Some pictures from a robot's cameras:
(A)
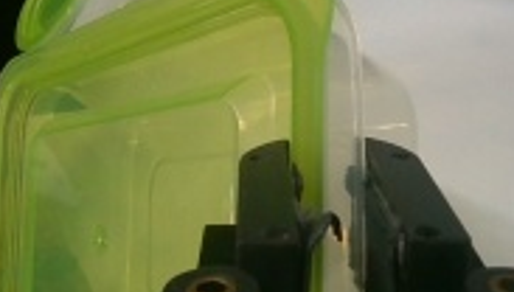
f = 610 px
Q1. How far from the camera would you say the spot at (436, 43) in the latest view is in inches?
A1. 9

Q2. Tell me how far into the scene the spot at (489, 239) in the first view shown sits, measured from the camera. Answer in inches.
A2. 7

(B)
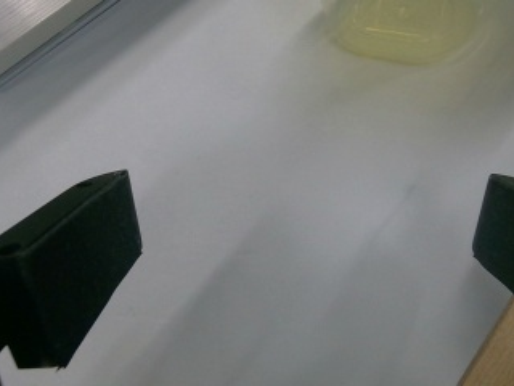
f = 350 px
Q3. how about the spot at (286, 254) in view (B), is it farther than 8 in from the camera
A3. no

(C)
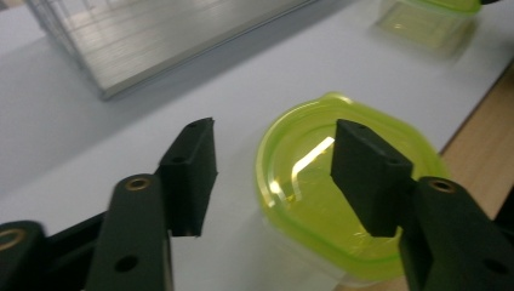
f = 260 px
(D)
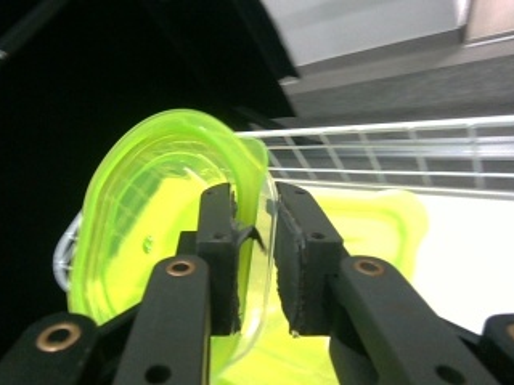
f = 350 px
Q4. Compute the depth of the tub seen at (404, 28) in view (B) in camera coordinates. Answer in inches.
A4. 6

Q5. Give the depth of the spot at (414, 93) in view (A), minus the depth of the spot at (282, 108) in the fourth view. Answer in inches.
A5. -51

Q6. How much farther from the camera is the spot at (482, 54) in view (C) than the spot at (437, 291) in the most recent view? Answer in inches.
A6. 5

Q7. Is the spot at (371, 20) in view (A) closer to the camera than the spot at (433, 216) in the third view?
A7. no

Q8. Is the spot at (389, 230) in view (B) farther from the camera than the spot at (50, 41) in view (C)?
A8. no

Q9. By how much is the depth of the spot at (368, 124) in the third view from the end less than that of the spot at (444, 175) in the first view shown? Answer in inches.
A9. 2

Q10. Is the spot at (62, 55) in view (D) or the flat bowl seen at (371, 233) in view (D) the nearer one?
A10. flat bowl seen at (371, 233) in view (D)

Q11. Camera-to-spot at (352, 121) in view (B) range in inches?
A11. 6

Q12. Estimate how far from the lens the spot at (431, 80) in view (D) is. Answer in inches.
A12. 57

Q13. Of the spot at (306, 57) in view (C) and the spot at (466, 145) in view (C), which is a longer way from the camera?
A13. spot at (306, 57) in view (C)

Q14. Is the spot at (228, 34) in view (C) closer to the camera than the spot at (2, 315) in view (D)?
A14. yes

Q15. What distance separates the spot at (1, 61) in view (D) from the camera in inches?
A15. 35

